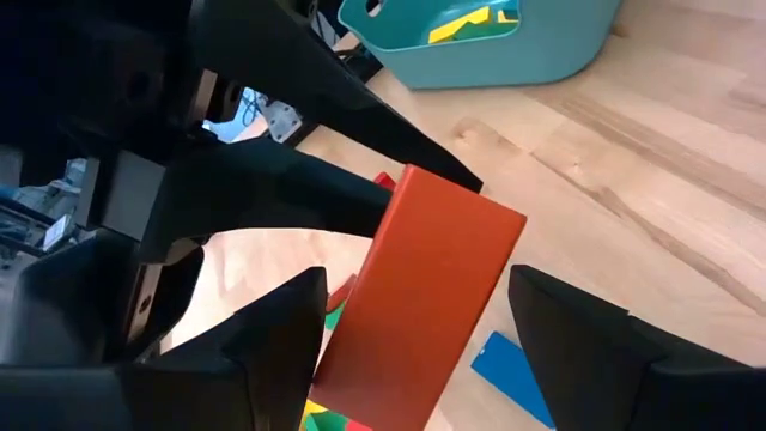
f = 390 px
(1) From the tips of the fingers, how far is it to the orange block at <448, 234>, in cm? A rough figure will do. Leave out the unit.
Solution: 3
